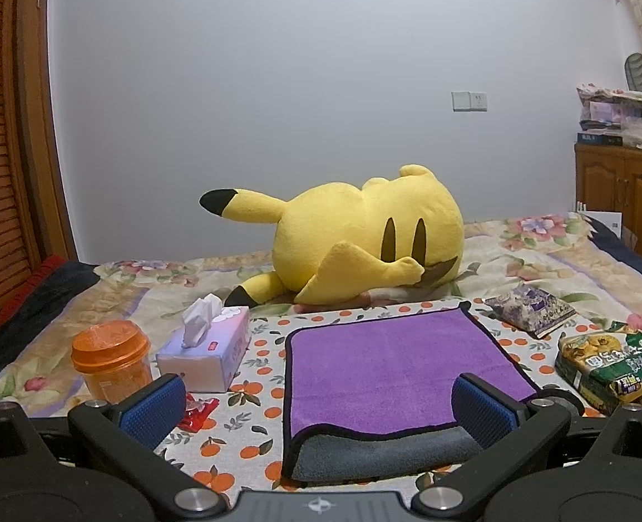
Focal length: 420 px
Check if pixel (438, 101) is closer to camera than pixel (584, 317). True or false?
False.
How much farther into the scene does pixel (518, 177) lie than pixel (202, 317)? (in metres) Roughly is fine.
1.3
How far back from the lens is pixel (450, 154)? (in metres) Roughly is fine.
1.8
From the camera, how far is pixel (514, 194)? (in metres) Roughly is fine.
1.9
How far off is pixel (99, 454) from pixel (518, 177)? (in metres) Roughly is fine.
2.1
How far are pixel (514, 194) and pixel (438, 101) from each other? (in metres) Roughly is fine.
0.6
